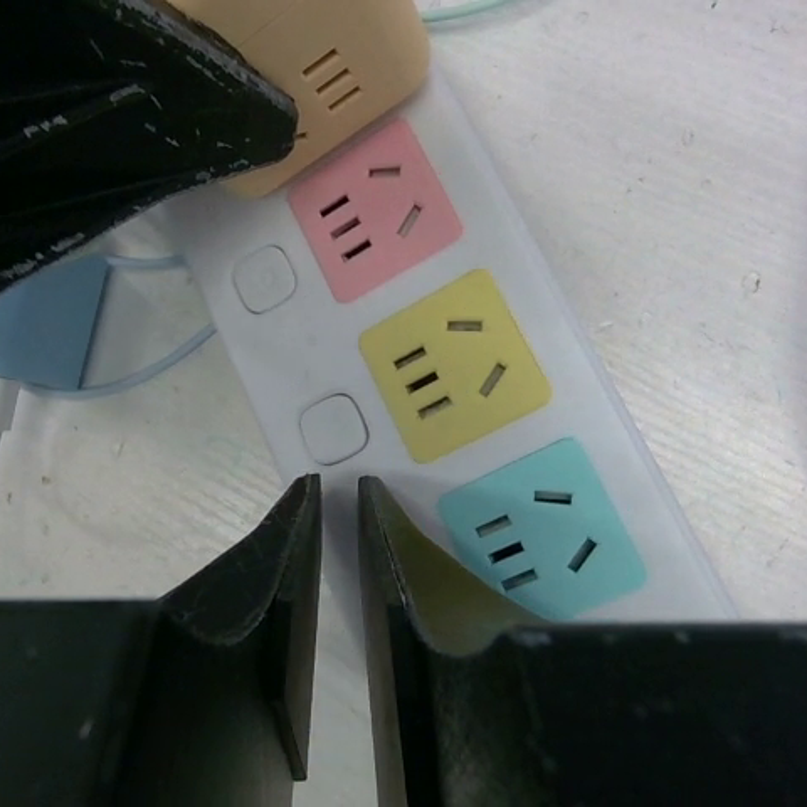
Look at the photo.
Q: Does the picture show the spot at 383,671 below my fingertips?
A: yes
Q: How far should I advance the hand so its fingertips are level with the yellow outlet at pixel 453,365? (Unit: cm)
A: 1.8
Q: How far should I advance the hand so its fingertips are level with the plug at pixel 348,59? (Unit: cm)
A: 5.5
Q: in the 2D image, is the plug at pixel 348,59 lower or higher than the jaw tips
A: higher
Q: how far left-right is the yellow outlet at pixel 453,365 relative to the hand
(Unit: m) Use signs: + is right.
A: 0.025
